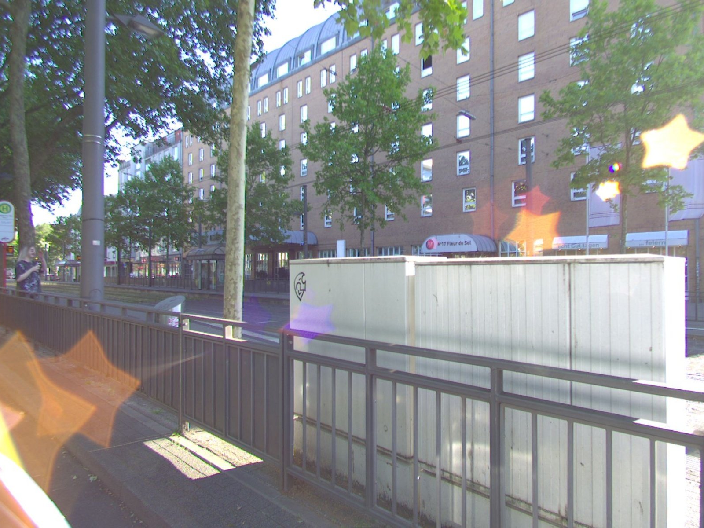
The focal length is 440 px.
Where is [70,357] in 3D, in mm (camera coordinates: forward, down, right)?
(6346, 1280, -3967)

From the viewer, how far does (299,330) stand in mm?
12358

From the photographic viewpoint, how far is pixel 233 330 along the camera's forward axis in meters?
10.7

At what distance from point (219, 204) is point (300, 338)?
756 inches

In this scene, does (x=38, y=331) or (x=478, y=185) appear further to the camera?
(x=478, y=185)

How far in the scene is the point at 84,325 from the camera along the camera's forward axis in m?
5.71

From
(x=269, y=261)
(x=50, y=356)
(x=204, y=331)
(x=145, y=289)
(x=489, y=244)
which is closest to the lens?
(x=50, y=356)

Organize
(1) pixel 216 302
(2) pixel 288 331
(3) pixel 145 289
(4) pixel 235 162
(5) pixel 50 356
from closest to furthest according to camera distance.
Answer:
1. (4) pixel 235 162
2. (5) pixel 50 356
3. (2) pixel 288 331
4. (1) pixel 216 302
5. (3) pixel 145 289

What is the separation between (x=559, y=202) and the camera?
27368mm

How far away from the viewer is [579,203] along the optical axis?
26496mm

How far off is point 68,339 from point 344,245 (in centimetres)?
3531

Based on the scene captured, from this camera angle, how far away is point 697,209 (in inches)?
733

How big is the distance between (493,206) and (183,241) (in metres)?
28.0

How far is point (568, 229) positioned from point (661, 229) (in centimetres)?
487

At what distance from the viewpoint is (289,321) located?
1475cm

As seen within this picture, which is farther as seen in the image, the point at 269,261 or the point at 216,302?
the point at 269,261

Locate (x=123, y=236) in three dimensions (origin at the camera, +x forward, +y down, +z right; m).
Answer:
(44.86, -2.62, -22.88)

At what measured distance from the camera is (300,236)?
25.3 metres

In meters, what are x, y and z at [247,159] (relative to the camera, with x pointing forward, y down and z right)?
(4.38, -1.01, -1.03)

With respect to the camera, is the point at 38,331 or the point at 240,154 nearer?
the point at 240,154

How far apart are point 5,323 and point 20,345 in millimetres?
1824

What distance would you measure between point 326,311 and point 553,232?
16861 mm

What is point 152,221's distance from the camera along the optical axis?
132ft
